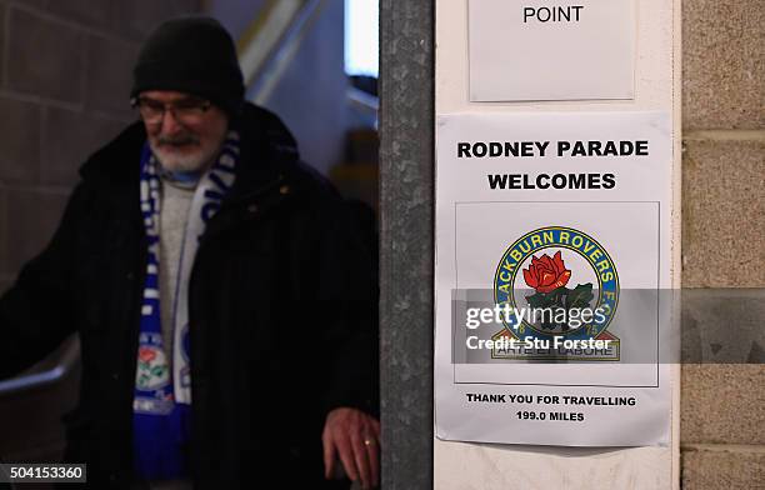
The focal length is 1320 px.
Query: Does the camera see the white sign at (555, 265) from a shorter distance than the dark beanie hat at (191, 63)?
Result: Yep.
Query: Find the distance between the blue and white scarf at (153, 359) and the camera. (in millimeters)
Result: 2055 millimeters from the camera.
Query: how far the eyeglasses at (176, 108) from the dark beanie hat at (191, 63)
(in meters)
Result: My estimate is 0.077 meters.
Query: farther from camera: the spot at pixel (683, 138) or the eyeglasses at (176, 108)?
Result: The eyeglasses at (176, 108) is farther.
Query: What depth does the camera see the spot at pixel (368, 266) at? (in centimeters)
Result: It's 210.5 centimeters away.
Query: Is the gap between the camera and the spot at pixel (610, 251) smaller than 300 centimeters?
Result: Yep.
